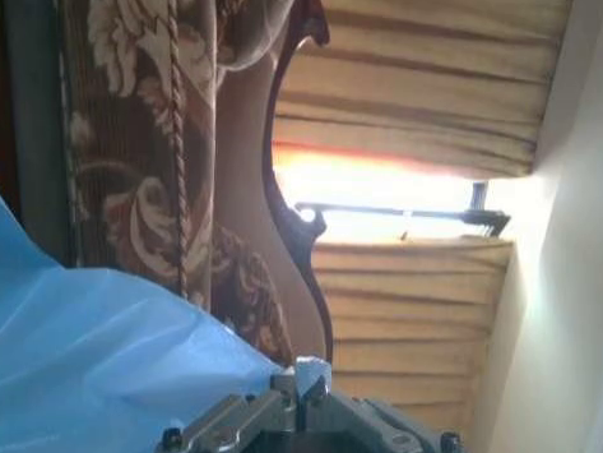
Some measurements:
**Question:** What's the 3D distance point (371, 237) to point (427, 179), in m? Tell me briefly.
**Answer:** About 0.42 m, straight-line.

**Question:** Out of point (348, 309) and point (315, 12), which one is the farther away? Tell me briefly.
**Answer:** That would be point (348, 309).

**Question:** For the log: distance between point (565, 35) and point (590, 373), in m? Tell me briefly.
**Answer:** The distance is about 1.39 m.

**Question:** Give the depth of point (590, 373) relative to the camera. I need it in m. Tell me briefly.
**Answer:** Estimated at 2.18 m.

